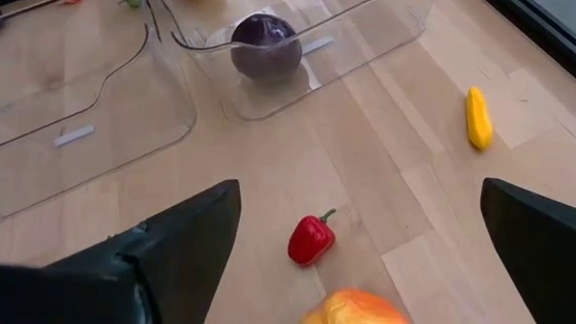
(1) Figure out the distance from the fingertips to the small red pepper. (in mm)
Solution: roughly 146 mm
